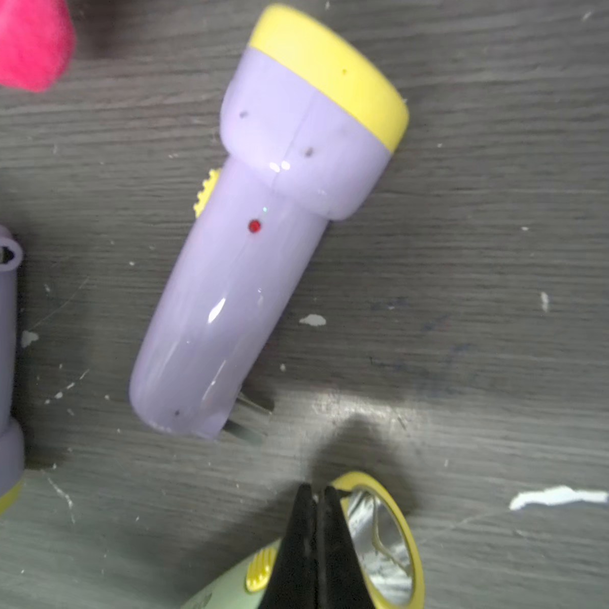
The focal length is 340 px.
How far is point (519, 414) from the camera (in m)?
0.122
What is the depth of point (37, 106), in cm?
13.1
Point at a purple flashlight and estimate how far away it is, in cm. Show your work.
Location: (256, 247)
Edges: (175, 432), (346, 41)
Size in the image = √((346 - 175)² + (432 - 41)²) = 427 px
Real size ≈ 11.6 cm
Distance = focal length · real size / size in the image = 340 · 11.6 / 427 = 9.2 cm
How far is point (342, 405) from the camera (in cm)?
13.4
